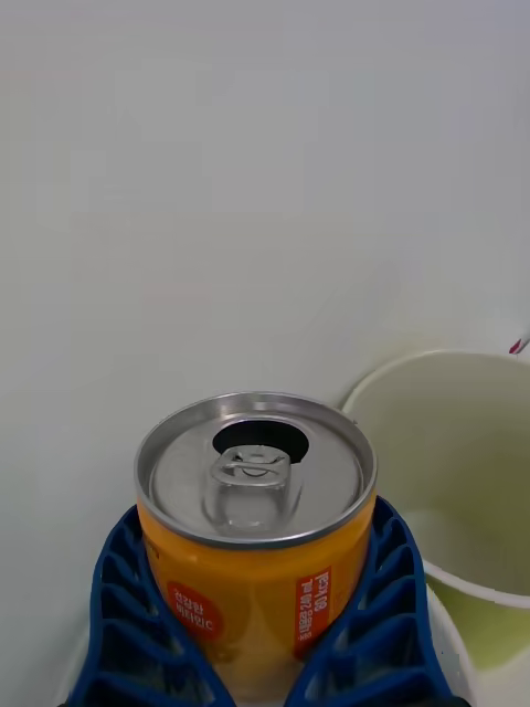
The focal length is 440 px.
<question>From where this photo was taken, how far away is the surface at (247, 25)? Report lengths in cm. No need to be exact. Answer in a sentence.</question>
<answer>In this image, the depth of the surface at (247, 25) is roughly 19 centimetres.</answer>
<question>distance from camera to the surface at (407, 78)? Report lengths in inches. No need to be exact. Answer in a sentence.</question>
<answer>In camera coordinates, the surface at (407, 78) has a depth of 11 inches.</answer>
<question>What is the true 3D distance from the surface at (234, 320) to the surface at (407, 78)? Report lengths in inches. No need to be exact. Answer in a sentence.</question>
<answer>The 3D distance between the surface at (234, 320) and the surface at (407, 78) comes to 7 inches.</answer>
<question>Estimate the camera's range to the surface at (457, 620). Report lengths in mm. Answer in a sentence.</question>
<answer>The surface at (457, 620) appears at a camera distance of 272 millimetres.</answer>
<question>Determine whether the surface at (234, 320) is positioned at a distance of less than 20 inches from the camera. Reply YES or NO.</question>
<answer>YES.</answer>
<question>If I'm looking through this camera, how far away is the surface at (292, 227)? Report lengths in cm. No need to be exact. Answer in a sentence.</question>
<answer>The camera is separated from the surface at (292, 227) by 25 centimetres.</answer>
